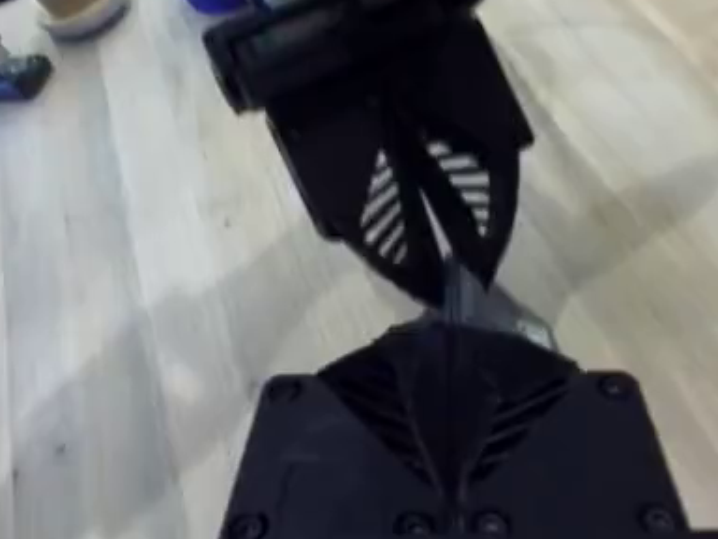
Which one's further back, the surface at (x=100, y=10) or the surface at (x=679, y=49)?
surface at (x=100, y=10)
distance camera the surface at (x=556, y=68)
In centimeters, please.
43.3
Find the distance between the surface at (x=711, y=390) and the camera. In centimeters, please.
29.8
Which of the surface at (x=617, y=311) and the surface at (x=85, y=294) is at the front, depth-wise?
surface at (x=617, y=311)
